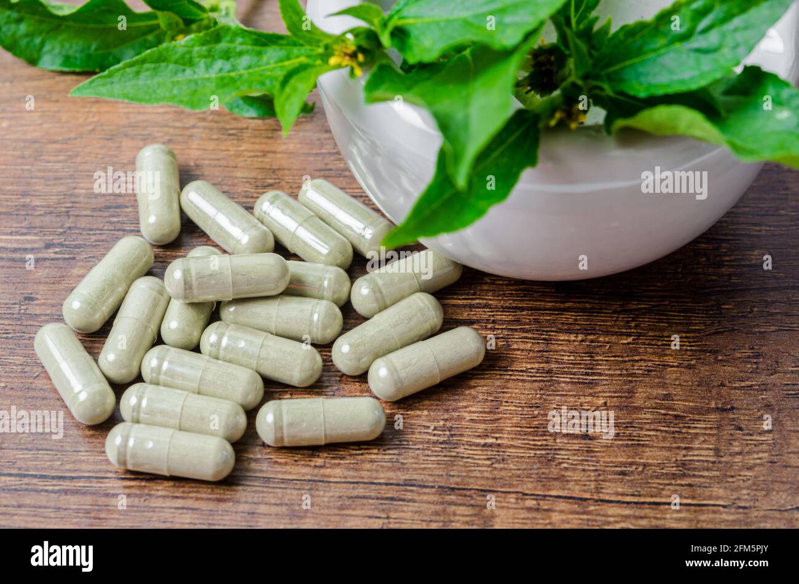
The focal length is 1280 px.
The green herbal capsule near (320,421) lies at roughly 22 cm from the camera.
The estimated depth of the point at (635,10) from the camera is 24 cm.
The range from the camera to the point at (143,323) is 23 cm.
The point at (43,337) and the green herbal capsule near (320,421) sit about 5 cm from each other.
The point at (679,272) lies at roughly 24 cm from the camera.
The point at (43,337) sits 23 cm from the camera.
